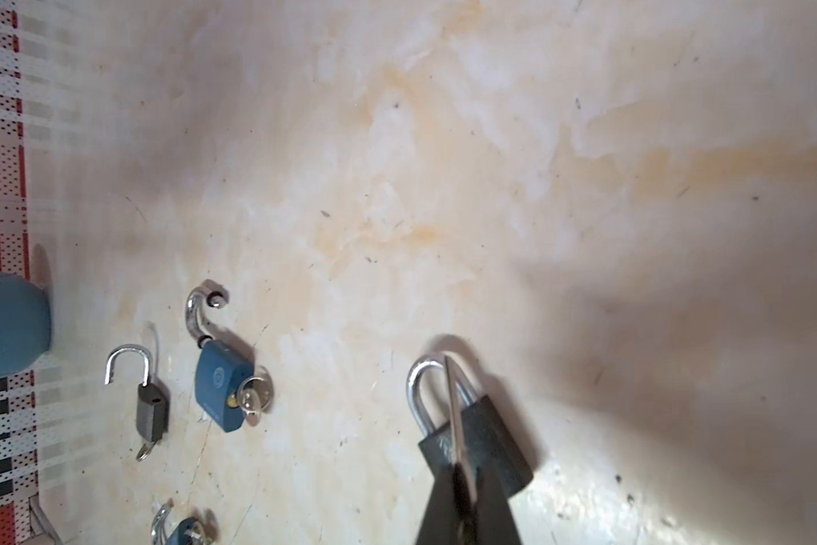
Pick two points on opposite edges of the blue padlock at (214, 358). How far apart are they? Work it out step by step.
Physical size ≈ 8.3 cm
Endpoints: (187, 299), (243, 420)
Size in the image = √((243 − 187)² + (420 − 299)²) = 133 px
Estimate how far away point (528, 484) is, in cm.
11.6
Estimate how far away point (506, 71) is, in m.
0.12
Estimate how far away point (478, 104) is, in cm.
13.0
